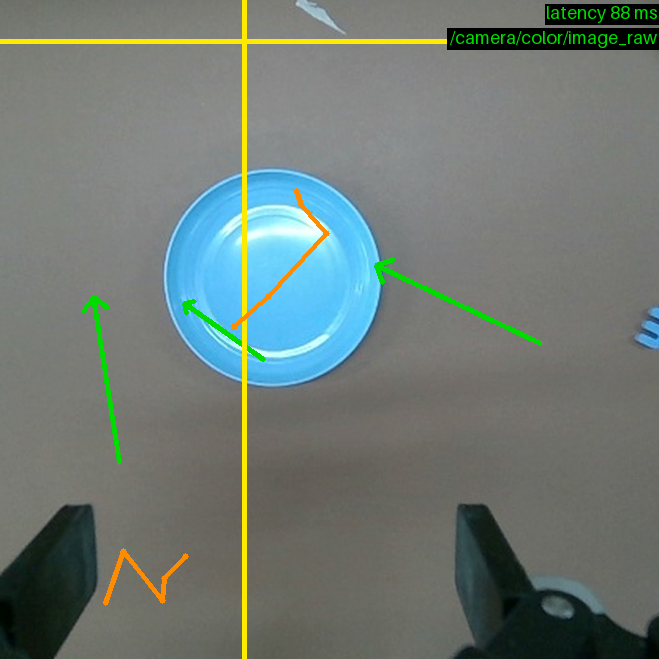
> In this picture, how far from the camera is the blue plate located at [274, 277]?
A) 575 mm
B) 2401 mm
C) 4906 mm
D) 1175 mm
A
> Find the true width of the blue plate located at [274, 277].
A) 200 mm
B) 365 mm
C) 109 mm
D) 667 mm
A
